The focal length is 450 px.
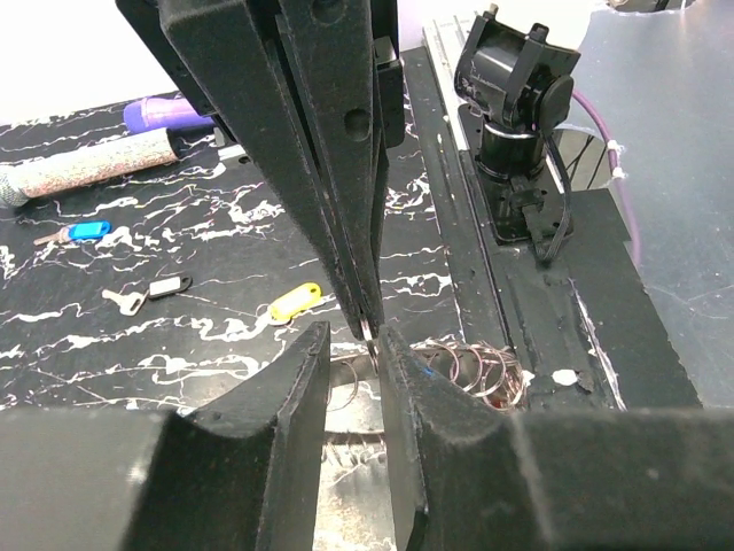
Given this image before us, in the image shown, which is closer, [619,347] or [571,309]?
[619,347]

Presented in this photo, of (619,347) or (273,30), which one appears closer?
(273,30)

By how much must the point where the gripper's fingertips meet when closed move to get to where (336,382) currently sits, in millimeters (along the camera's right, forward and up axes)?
(-16, 220, -67)

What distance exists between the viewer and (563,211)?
0.41 metres

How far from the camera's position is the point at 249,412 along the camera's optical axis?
0.08 metres

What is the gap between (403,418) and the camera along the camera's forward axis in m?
0.09

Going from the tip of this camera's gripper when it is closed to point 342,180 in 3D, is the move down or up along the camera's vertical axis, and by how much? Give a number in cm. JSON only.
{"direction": "up", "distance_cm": 4.8}

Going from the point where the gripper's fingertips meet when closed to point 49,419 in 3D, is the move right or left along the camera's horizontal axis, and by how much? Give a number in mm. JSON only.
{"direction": "left", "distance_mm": 21}

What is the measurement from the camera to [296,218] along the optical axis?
0.473 ft

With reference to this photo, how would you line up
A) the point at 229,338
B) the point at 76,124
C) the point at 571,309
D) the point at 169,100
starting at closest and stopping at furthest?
the point at 571,309, the point at 229,338, the point at 169,100, the point at 76,124

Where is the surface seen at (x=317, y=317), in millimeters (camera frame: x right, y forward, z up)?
(-37, 403, -34)

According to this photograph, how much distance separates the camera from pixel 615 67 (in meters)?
0.53

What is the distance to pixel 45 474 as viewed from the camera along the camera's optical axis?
3.1 cm

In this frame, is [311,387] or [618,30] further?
[618,30]

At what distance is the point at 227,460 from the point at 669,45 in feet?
2.26

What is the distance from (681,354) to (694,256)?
0.318 feet

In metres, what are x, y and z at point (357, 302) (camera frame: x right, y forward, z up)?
(0.000, 0.161, -0.008)

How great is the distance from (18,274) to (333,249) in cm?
49.7

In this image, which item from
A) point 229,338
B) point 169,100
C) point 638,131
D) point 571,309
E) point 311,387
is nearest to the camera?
point 311,387

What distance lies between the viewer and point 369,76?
11.9 cm

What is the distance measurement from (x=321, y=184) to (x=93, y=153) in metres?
0.50

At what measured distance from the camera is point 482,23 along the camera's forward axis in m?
0.34

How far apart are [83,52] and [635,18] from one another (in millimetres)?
736

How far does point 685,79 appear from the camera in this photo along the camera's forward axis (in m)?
0.50

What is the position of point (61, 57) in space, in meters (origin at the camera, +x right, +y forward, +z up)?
(-0.412, 0.615, 0.306)

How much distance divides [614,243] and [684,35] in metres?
0.34

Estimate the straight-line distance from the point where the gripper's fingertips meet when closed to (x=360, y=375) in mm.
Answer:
229
